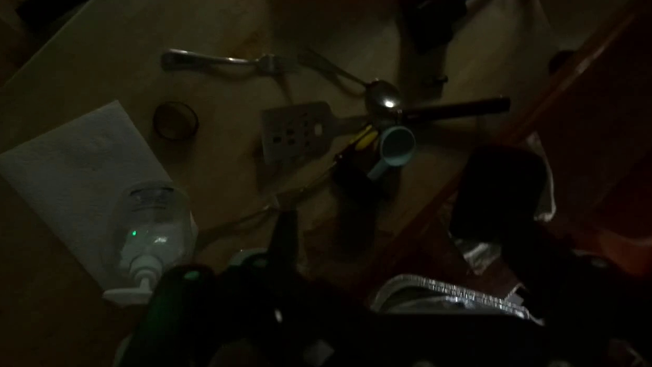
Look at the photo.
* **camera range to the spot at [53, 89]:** 0.512 m
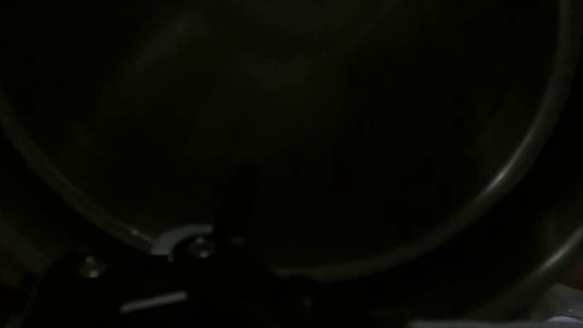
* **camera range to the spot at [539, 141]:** 0.217 m
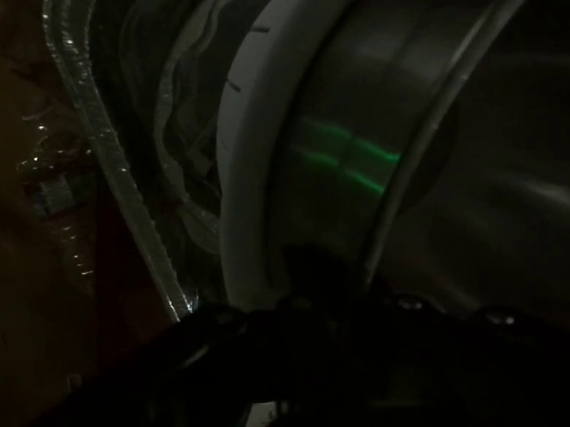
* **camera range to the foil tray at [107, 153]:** 0.288 m
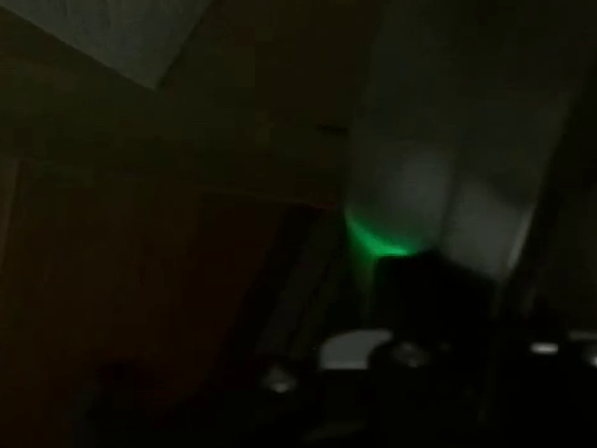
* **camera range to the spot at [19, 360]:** 1.519 m
